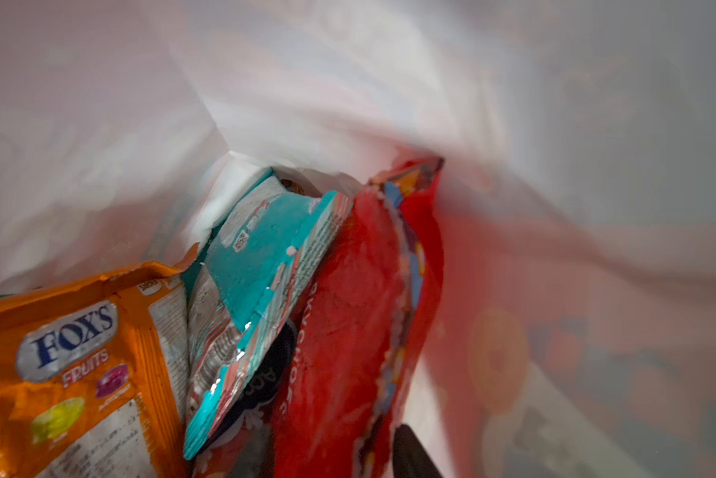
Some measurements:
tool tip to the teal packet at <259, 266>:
83 mm
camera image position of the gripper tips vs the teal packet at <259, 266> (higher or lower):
lower
